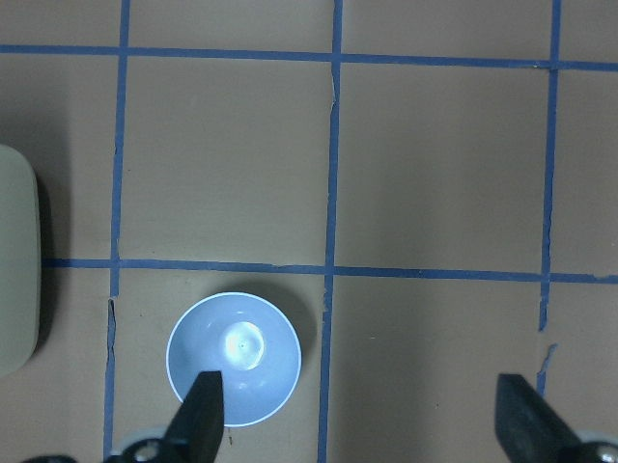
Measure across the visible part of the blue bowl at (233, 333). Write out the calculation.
True span ≈ 13.7 cm
Edges: (176, 324), (293, 389)
Span in pixels = √((293 - 176)² + (389 - 324)²) = 134 px
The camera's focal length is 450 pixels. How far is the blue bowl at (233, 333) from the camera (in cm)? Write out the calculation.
Distance = focal length · true span / span in pixels = 450 · 13.7 / 134 = 46.0 cm
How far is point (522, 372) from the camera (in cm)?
49.9
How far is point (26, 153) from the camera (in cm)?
51.2
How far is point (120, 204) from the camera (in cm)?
51.0
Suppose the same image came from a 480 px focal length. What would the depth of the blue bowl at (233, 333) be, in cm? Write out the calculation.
Distance = focal length · true span / span in pixels = 480 · 13.7 / 134 = 49.1 cm
